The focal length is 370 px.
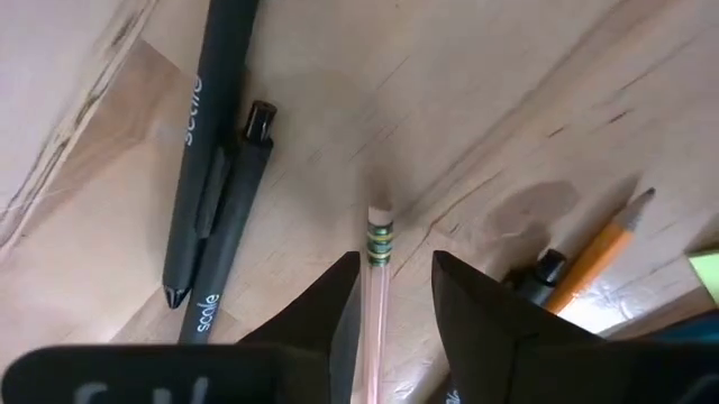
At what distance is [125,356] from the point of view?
3.4cm

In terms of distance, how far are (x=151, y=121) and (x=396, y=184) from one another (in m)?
0.070

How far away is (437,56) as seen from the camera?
0.296 feet

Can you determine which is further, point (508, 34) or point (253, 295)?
point (253, 295)

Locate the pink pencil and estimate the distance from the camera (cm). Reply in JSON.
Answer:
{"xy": [378, 294], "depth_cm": 12.5}

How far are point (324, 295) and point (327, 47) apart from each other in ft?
0.194

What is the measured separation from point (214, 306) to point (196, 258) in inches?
0.76

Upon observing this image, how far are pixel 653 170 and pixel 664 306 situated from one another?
0.059m

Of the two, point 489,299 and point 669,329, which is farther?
point 669,329

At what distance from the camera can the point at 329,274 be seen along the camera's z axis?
0.087m

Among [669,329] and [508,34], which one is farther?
[669,329]

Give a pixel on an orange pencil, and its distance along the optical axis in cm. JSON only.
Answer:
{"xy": [608, 249], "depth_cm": 11.1}

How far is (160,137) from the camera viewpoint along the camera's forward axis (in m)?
0.101

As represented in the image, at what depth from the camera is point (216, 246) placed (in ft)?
0.352

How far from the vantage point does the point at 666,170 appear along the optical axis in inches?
4.11

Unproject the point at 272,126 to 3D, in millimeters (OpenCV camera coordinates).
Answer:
(-25, -21, 99)

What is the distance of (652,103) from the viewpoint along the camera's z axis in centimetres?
9.5

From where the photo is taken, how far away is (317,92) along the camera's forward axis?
9.5 centimetres

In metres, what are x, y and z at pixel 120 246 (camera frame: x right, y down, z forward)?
(-0.081, 0.014, 0.119)
